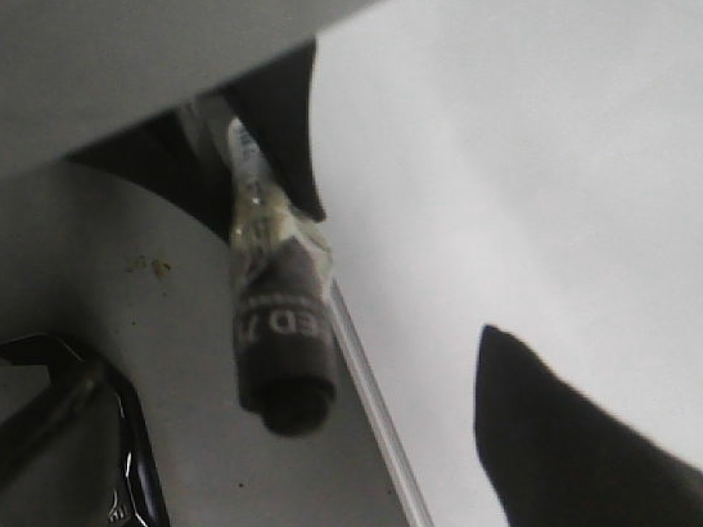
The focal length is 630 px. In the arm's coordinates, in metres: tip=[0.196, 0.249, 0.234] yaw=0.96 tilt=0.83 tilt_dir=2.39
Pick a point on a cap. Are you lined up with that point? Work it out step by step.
Cap: at (297, 410)
Where the gripper would land if lowered straight down: (302, 403)
Error right in the image ≈ -0.001 m
Error up in the image ≈ -0.001 m
Image right, in the arm's axes = (cos(yaw), sin(yaw)) = (cos(0.96), sin(0.96)) = (0.574, 0.819)
Image up, in the arm's axes = (-sin(yaw), cos(yaw)) = (-0.819, 0.574)
Move = error right · image right + error up · image up = -0.001 · (0.574, 0.819) + (-0.001) · (-0.819, 0.574) = (0.000, -0.001) m
New position = tip + move = (0.196, 0.249) + (0.000, -0.001) = (0.196, 0.248) m
Length of the move = √(0.000² + (-0.001)²) = 0.001 m
Lined up (within 0.02 m)? 0.001 < 0.02, so yes
